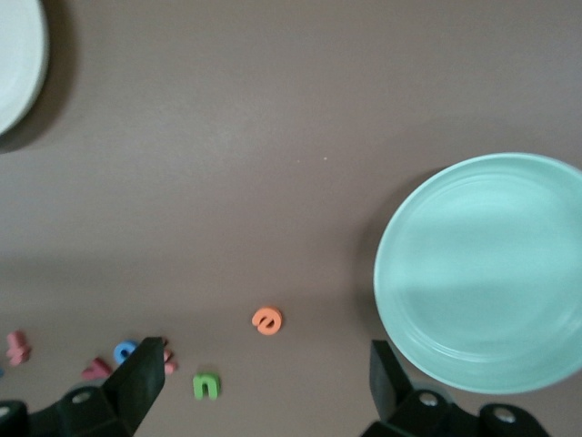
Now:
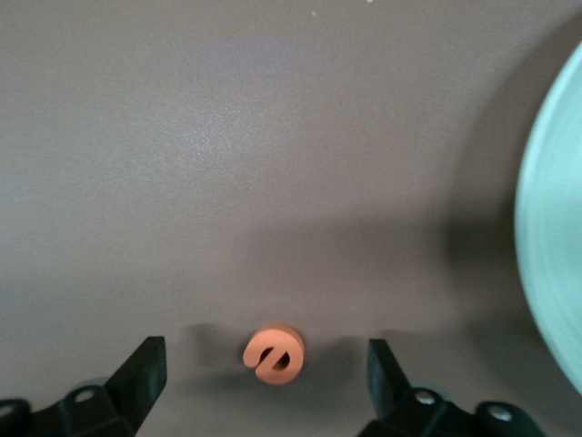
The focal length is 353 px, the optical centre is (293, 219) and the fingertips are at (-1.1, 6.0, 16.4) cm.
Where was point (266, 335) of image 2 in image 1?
[263, 310]
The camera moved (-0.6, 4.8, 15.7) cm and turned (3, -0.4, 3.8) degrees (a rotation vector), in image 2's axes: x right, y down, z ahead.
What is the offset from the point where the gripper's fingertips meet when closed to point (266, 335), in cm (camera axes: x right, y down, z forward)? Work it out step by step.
In image 1: (263, 310)
Lens distortion: small
Corrected for the turn = (263, 310) rotated by (-3, 0.4, -3.8) degrees = (272, 332)
Parallax in x = 272 - 266 = 6 px, too small to triangulate
Estimated depth ≈ 15.9 cm
Right of the camera = (x - centre x) * depth / focal length = (266 - 293) * 15.9 / 353 = -1.2 cm
Down from the camera = (y - centre y) * depth / focal length = (335 - 219) * 15.9 / 353 = 5.2 cm
From the fingertips = (right, down, depth) - fingertips = (-1.2, 5.2, 15.9) - (-1.1, 6.0, 16.4) = (-0.1, -0.8, -0.5) cm
If I closed now, would that point be between the fingertips? yes
